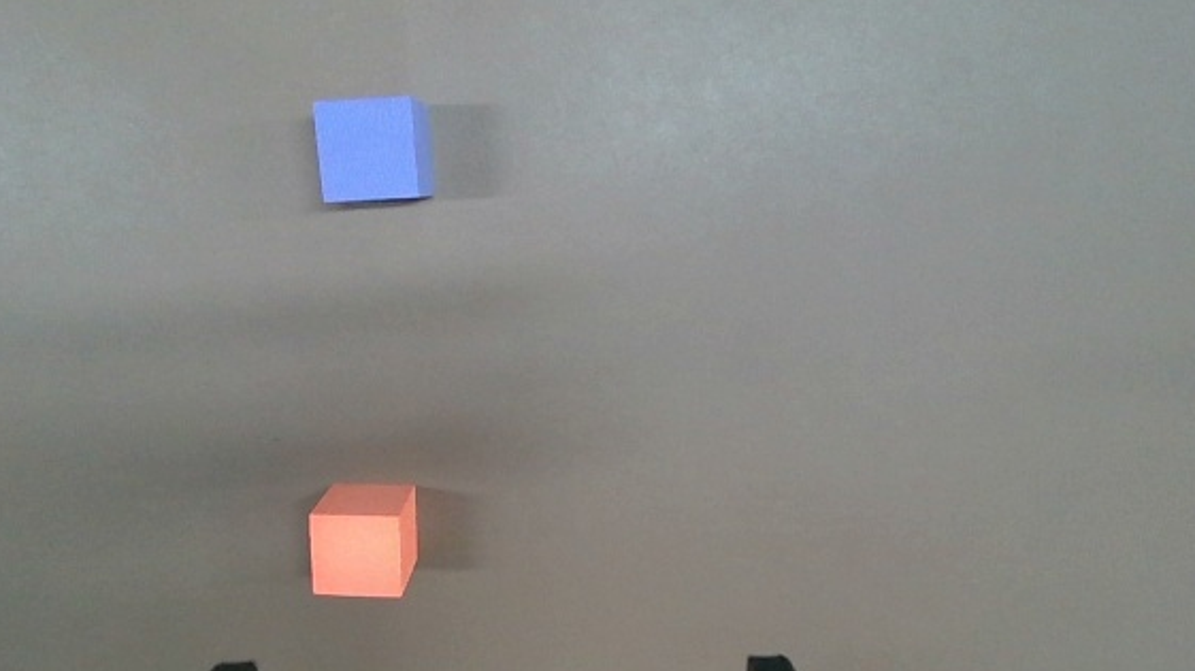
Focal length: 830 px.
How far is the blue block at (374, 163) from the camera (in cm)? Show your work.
Actual size ≈ 6.0 cm
Endpoints: (371, 99), (376, 202)
Size in pixels = √((376 - 371)² + (202 - 99)²) = 103 px
Distance = focal length × actual size / size in pixels = 830 × 6.0 / 103 = 48.3 cm
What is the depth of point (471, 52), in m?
0.54
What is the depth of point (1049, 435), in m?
0.59
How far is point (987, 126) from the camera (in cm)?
54.1
